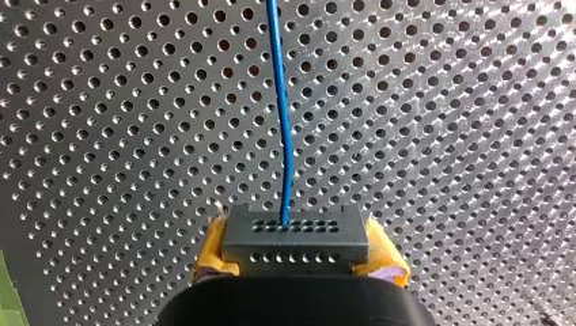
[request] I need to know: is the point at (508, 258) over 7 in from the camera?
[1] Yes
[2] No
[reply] 1
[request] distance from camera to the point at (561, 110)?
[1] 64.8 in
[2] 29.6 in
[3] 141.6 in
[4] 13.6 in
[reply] 4
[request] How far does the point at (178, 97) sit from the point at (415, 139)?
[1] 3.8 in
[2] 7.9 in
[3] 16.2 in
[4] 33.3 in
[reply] 2
